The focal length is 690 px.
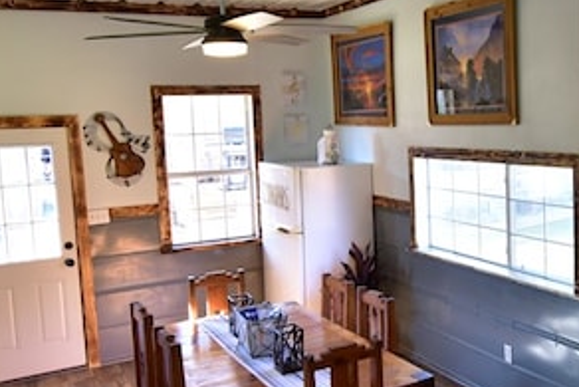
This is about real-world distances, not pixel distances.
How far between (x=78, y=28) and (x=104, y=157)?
936mm

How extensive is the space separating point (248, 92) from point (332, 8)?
96 centimetres

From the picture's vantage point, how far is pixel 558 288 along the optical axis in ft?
11.4

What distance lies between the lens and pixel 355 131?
549cm

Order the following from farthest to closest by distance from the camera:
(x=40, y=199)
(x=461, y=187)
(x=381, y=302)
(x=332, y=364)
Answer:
(x=40, y=199), (x=461, y=187), (x=381, y=302), (x=332, y=364)

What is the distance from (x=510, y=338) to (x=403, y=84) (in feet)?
6.22

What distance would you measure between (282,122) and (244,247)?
1.08 meters

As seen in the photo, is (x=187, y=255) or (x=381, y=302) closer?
(x=381, y=302)

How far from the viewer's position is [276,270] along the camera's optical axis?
5.57 meters

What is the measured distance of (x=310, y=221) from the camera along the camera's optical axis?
5101mm

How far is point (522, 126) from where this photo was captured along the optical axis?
3.66 m

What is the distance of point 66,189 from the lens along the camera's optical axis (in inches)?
211

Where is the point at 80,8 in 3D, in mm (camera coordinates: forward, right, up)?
(5296, -1443, 1313)

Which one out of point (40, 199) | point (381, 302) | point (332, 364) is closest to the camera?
point (332, 364)

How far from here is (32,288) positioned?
5347 mm

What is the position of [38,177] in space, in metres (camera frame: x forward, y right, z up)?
(5.33, -1.72, 0.11)

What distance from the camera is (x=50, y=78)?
5.31 metres

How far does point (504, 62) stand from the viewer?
3723 mm

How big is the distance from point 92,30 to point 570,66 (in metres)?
3.53

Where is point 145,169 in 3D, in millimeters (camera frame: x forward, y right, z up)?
(5532, -1045, 181)

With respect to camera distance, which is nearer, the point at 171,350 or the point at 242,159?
the point at 171,350

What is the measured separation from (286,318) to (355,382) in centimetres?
98
